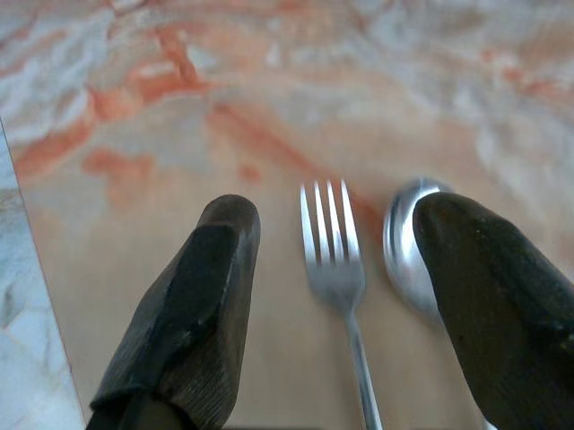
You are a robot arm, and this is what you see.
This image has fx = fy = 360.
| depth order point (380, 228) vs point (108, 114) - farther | point (108, 114) |
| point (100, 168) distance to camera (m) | 0.19 |
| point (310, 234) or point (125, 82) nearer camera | point (310, 234) |
